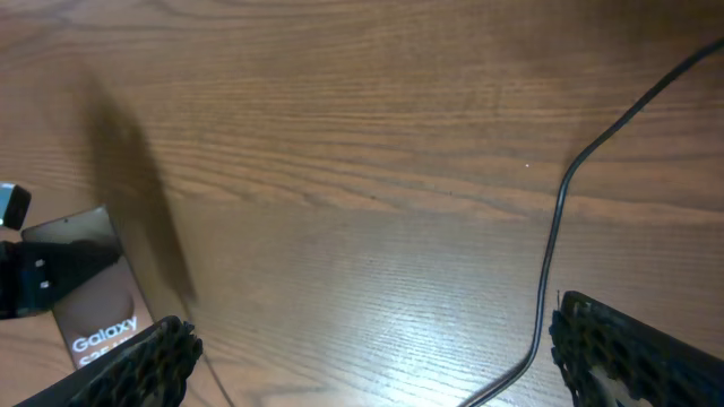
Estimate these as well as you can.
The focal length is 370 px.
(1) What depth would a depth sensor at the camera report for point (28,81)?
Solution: 22.4 inches.
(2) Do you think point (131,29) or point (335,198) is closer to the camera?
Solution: Point (335,198).
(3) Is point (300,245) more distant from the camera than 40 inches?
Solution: No.
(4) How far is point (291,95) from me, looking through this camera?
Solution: 15.0 inches.
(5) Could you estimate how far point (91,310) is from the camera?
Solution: 14.6 inches.
